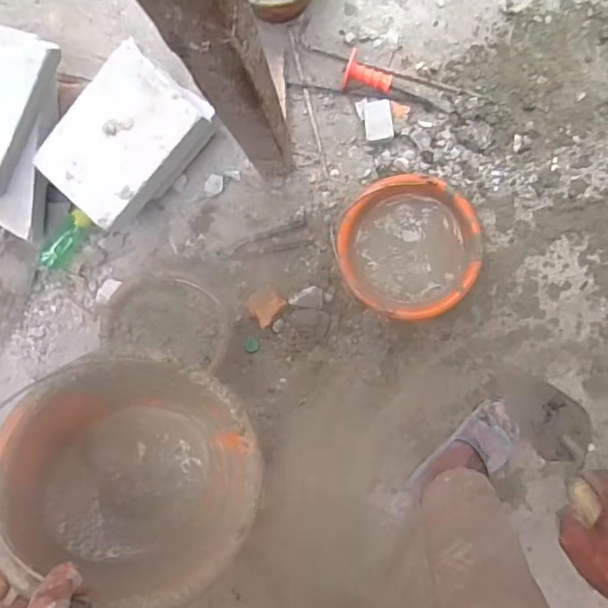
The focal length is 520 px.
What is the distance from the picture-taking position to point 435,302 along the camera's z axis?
3.124ft

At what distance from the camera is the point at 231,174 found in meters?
1.141

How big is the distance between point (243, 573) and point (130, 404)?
2.586 ft

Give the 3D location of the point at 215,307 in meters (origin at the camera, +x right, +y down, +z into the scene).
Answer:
(-0.172, 0.006, 1.011)

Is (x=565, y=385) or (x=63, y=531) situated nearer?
(x=63, y=531)

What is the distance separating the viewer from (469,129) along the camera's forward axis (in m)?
1.055

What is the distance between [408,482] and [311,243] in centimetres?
55.9

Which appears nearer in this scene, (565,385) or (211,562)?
(211,562)

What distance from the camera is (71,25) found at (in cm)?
118.3

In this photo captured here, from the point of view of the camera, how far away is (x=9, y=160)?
99.1 cm

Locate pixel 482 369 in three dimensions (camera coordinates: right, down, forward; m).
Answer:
(0.377, 0.138, 1.103)

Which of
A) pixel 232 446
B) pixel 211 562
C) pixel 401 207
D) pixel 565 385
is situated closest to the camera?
pixel 211 562

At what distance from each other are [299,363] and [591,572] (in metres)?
0.755

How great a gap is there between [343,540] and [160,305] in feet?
2.181

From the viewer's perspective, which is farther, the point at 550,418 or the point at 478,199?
the point at 478,199

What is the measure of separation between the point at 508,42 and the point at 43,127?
0.931 meters

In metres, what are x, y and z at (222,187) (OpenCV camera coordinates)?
(-0.179, -0.256, 1.149)

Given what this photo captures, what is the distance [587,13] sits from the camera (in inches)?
40.26

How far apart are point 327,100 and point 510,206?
1.439 ft

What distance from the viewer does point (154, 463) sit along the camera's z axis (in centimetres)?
63.0

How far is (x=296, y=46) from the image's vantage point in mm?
1106

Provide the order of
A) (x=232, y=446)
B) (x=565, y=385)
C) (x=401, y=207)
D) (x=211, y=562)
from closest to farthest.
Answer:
(x=211, y=562)
(x=232, y=446)
(x=401, y=207)
(x=565, y=385)

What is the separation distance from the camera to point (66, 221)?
3.790 feet
